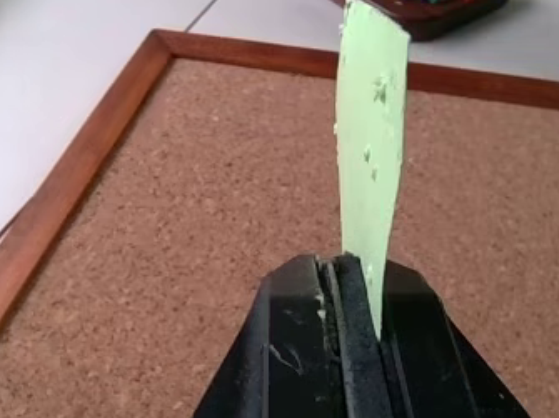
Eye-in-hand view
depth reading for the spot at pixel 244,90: 300 mm
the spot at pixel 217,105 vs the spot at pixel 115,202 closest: The spot at pixel 115,202
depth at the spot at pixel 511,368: 197 mm
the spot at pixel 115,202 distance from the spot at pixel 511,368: 151 mm
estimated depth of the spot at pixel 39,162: 286 mm
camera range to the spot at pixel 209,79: 306 mm
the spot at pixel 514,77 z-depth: 293 mm
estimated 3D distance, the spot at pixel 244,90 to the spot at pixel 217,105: 16 mm
